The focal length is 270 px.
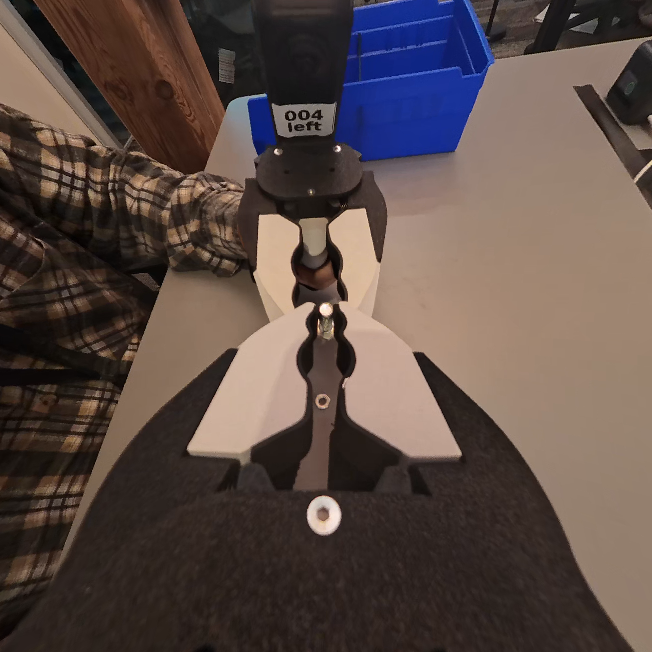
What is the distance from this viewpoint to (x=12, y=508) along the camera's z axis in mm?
238

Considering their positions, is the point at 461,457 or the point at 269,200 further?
the point at 269,200

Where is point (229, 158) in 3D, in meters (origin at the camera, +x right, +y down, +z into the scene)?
(-0.164, -0.284, 0.463)

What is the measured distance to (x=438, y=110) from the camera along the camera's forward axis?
337 mm

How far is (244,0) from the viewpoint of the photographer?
5.566 feet

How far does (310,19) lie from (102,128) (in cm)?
247.0

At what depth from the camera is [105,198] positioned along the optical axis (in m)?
0.321

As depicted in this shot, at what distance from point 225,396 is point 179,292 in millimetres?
322

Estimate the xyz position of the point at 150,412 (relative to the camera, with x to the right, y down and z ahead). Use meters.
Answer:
(-0.182, 0.090, 0.284)

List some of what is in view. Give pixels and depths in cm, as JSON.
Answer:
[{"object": "blue bin", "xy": [405, 106], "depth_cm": 33.3}, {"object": "silver bolt", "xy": [325, 326], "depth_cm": 13.9}]

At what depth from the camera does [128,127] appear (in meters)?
0.630

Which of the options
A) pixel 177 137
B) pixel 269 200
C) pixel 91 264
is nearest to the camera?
pixel 269 200

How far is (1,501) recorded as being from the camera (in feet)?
0.768

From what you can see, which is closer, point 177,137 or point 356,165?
point 356,165

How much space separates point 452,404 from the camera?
0.250 ft

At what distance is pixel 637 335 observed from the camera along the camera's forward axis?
0.816 ft

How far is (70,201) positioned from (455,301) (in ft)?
1.435

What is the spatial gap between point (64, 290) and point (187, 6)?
2.307 m
